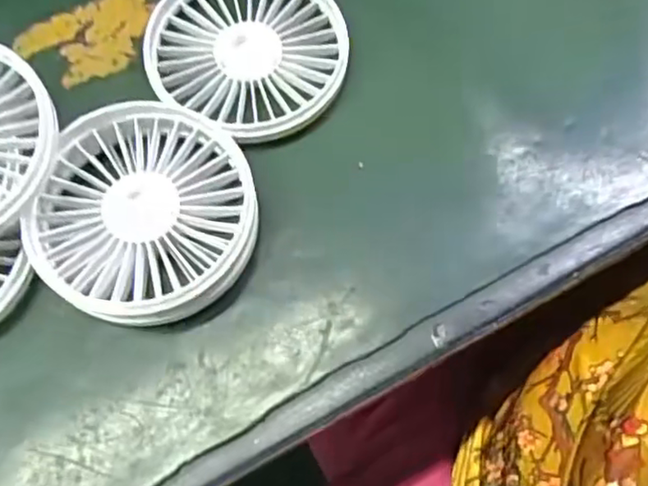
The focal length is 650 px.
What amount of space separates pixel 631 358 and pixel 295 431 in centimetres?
13.7

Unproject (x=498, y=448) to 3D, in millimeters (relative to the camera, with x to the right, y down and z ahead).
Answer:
(91, 107, 324)

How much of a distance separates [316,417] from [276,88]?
146 millimetres

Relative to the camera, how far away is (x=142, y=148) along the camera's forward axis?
29.0 cm

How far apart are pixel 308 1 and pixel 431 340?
0.549 ft

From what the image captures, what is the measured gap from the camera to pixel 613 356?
0.952 feet

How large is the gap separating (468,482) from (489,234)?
16.2 cm

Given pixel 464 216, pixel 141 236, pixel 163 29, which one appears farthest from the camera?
pixel 464 216

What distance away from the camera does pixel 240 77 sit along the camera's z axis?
0.300 m

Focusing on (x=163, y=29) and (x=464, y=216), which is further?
(x=464, y=216)

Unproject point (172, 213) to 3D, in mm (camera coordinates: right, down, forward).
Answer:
(-60, -11, 264)

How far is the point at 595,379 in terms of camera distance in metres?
0.287

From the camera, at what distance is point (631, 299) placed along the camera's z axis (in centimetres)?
31.3

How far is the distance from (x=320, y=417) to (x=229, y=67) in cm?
15.8

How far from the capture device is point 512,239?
0.423m

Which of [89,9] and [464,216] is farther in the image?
[464,216]

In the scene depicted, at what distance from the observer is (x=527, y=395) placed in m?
0.318

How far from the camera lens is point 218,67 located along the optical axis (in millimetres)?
300

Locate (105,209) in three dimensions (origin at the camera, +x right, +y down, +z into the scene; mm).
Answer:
(-85, -12, 264)

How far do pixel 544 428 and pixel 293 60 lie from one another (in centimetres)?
20.5

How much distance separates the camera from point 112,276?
260mm

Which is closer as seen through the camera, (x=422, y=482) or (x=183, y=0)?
(x=183, y=0)

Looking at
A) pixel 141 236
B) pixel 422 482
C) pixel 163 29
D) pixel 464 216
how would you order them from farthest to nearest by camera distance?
pixel 464 216 > pixel 422 482 > pixel 163 29 > pixel 141 236
